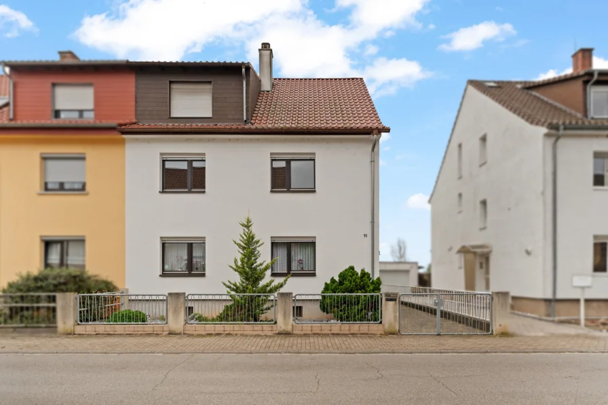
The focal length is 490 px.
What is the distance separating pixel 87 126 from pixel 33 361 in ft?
28.4

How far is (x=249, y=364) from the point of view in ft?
30.0

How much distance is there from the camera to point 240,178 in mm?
15977

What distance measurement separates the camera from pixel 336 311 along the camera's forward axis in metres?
12.5

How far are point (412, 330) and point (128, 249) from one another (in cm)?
932

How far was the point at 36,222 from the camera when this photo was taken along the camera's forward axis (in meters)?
16.0

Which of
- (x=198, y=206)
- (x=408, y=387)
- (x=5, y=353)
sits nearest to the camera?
(x=408, y=387)

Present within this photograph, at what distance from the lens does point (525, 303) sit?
57.6 ft

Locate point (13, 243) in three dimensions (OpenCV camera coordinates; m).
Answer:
(-9.50, 1.33, 15.98)

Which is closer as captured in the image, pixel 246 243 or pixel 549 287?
pixel 246 243

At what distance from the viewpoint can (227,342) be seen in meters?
11.3

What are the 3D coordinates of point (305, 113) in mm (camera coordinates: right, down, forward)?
(59, -3116, 17109)

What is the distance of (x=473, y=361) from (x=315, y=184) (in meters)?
8.04

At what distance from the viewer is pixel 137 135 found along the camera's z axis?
15898 millimetres

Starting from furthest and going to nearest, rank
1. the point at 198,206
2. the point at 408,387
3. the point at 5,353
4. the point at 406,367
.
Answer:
1. the point at 198,206
2. the point at 5,353
3. the point at 406,367
4. the point at 408,387

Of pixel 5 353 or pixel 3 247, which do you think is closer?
pixel 5 353

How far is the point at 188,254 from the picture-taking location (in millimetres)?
15977

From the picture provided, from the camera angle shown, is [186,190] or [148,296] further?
[186,190]

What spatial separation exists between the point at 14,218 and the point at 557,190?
59.6ft

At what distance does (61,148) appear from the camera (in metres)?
16.2

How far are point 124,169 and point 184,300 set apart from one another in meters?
5.92

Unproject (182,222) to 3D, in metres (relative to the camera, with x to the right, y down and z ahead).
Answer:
(-3.95, 0.66, 15.91)

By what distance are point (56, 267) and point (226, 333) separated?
23.3ft
